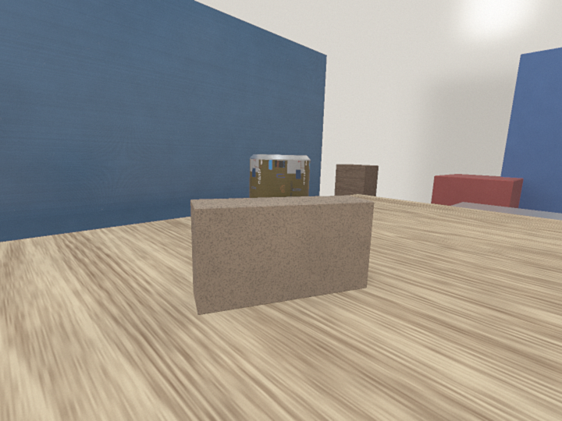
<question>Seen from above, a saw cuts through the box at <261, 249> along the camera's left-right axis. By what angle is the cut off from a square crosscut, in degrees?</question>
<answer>69°.</answer>
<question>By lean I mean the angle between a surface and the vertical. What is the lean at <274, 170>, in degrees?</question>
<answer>0°.</answer>
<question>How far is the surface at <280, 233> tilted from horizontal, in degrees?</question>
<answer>90°.</answer>
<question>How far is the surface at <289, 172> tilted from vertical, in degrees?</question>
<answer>0°.</answer>
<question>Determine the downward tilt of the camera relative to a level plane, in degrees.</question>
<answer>11°.</answer>
